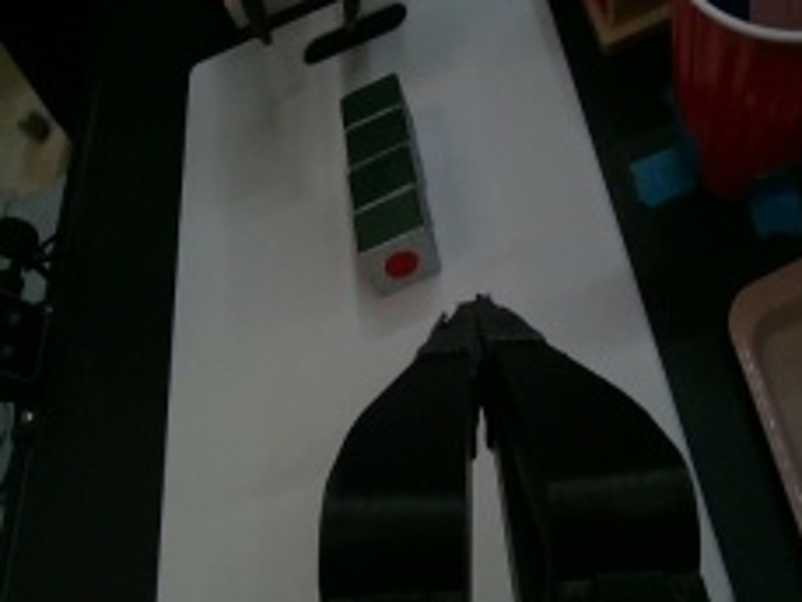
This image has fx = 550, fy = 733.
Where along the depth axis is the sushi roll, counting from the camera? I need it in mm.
~285 mm
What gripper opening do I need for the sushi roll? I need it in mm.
~38 mm
